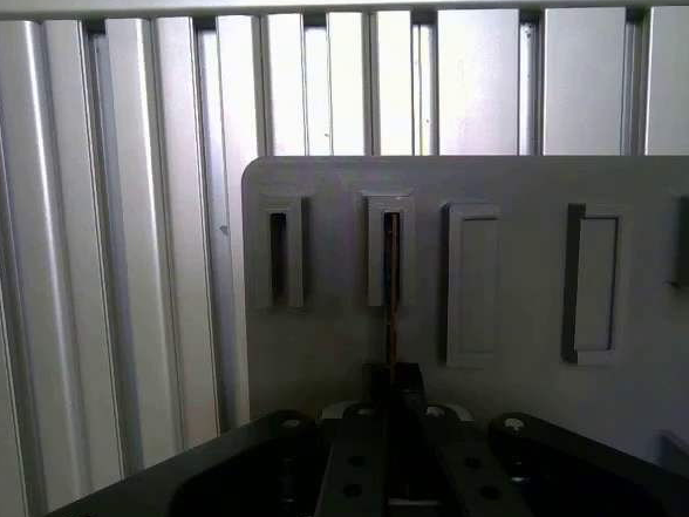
If I'm looking through this camera, how far away is the spot at pixel x=483, y=106?
a: 6.6 inches
b: 1.7 inches
c: 3.4 inches
d: 0.9 inches
a
Camera distance of the spot at pixel x=28, y=311?
a: 7.1 inches
b: 12.8 inches
c: 42.3 inches
d: 23.3 inches
a
Given the spot at pixel x=427, y=511 and the spot at pixel x=95, y=116, return the one farther from the camera.
a: the spot at pixel x=95, y=116
b: the spot at pixel x=427, y=511
a
Give me the depth of the spot at pixel x=216, y=113.
a: 6.7 inches
b: 13.6 inches
c: 3.3 inches
d: 27.4 inches
a
Please report the distance between the lens and the spot at pixel x=343, y=122.
a: 4.6 inches
b: 6.7 inches
b
Give me the range from the camera to the spot at pixel x=579, y=204.
a: 10.2 inches
b: 6.3 inches
c: 4.0 inches
d: 2.5 inches
b
For the log: distance between the spot at pixel x=427, y=511 and the spot at pixel x=483, y=106?
a: 1.4 inches
b: 3.5 inches
c: 2.2 inches
d: 5.4 inches
d
